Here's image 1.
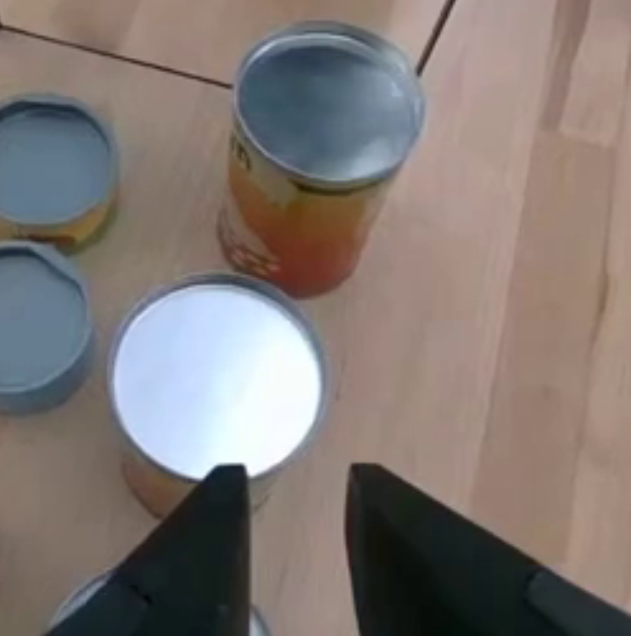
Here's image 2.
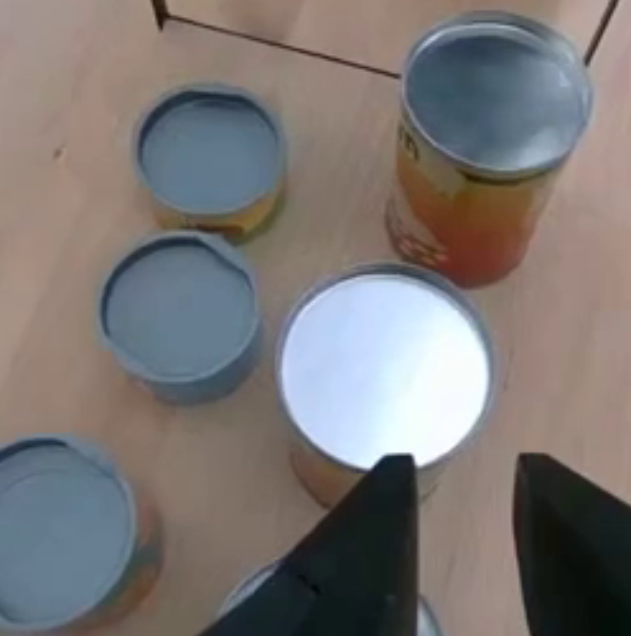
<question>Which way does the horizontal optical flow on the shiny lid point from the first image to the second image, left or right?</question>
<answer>Right</answer>
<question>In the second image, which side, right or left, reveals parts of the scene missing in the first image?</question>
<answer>Left</answer>
